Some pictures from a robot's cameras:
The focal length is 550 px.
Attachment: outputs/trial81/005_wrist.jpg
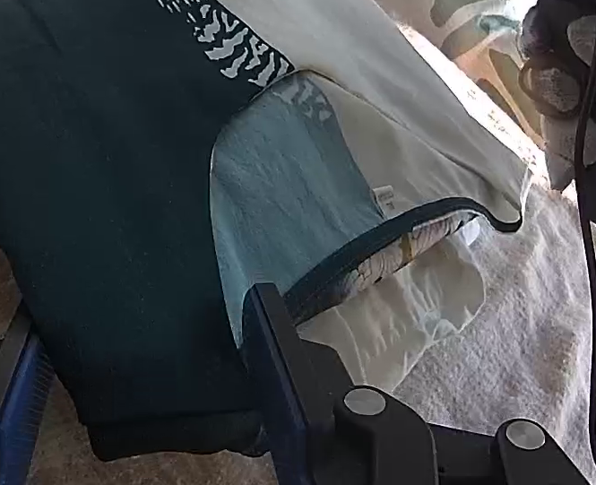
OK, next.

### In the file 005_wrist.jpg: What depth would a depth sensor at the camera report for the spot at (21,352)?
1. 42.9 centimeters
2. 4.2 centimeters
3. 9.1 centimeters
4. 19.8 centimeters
3

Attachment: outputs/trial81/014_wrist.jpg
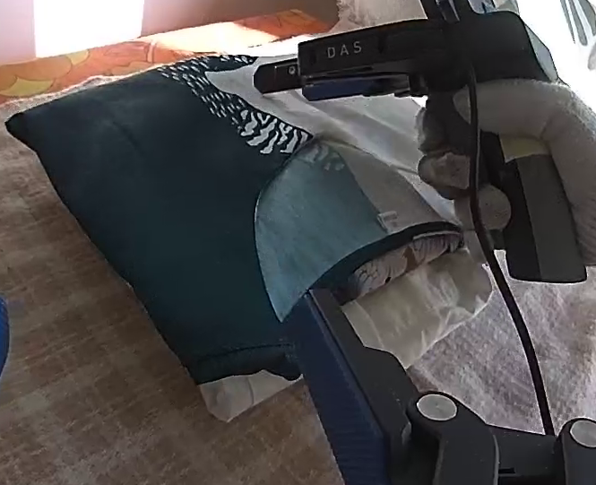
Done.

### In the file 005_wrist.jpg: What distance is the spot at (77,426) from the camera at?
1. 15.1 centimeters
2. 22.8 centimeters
1

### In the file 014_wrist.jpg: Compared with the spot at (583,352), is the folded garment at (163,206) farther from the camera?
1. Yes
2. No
2

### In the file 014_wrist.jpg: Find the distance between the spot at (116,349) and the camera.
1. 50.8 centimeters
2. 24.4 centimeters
2

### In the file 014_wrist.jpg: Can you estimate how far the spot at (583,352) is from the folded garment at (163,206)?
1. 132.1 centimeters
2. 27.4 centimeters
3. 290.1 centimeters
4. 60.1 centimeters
2

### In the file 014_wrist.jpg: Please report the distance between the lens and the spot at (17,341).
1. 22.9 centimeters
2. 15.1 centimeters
1

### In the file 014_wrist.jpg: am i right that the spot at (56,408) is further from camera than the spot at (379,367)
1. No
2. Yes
2

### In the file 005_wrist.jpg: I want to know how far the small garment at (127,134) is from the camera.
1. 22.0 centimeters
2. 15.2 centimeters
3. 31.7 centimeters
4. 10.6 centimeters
2

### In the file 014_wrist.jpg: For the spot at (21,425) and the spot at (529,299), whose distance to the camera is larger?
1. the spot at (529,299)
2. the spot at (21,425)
1

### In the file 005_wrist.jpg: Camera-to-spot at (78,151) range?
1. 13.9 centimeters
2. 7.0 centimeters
1

